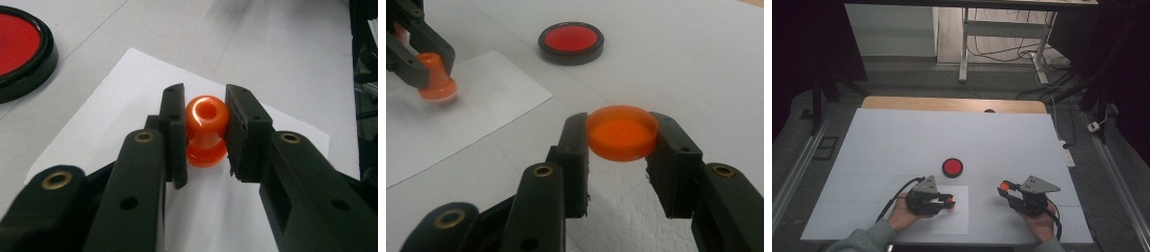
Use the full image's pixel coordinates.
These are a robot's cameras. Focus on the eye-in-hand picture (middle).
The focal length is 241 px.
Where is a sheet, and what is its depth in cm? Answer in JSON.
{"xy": [485, 97], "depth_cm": 20.6}
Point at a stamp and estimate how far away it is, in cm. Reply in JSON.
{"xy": [436, 77], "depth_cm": 17.4}
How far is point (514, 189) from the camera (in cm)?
14.8
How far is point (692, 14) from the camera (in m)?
0.318
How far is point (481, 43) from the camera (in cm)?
26.7
